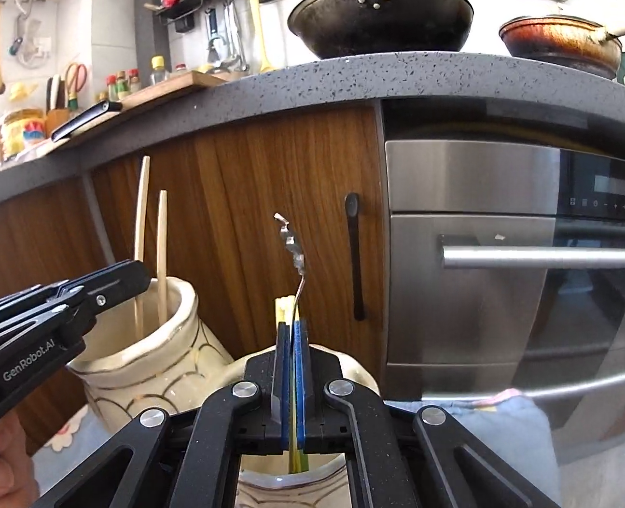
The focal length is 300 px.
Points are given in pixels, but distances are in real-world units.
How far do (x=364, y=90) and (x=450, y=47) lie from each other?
0.34 metres

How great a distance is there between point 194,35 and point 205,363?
1087mm

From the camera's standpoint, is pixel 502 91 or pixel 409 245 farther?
pixel 409 245

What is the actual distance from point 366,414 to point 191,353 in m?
0.09

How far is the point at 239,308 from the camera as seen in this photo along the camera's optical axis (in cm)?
41.8

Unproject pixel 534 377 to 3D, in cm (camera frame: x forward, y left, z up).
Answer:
(32.9, -34.0, -18.4)

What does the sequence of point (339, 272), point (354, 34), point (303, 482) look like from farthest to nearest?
point (354, 34), point (339, 272), point (303, 482)

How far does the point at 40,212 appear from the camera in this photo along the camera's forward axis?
0.32 m

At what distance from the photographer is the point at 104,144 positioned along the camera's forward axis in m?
0.33

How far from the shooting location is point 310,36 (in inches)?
16.94

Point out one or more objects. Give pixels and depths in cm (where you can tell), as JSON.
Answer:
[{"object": "black handle", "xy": [354, 257], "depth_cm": 31.3}, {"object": "metal flower-ended spoon", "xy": [293, 247]}, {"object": "steel oven", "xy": [534, 252], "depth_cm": 23.6}, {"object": "blue cloth", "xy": [500, 426], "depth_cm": 17.8}, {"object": "chopstick jar", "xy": [177, 354], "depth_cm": 11.7}]

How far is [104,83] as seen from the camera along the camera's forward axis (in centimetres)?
65.1

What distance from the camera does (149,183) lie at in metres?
0.37

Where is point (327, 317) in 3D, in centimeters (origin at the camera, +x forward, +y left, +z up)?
(38.2, -2.1, -8.3)

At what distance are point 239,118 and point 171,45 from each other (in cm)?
91.5

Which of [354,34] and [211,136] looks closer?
[211,136]

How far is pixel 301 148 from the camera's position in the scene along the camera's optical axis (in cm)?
30.1

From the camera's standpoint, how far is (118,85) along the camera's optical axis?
619 millimetres
